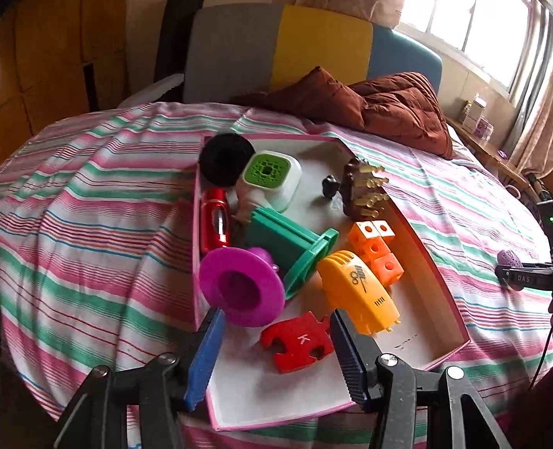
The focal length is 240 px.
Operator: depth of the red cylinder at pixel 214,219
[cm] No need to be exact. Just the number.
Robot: 18
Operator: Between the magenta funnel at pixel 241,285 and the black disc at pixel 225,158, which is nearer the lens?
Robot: magenta funnel
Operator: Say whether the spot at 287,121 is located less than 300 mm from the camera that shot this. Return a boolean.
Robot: false
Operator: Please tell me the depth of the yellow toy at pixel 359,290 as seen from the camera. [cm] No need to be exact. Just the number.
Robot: 14
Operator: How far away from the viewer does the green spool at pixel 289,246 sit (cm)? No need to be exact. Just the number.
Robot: 16
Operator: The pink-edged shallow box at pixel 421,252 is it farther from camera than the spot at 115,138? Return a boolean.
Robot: false
